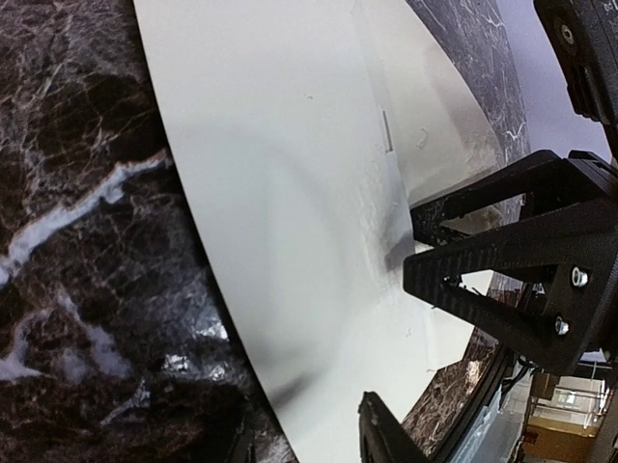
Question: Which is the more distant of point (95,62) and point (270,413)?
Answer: point (270,413)

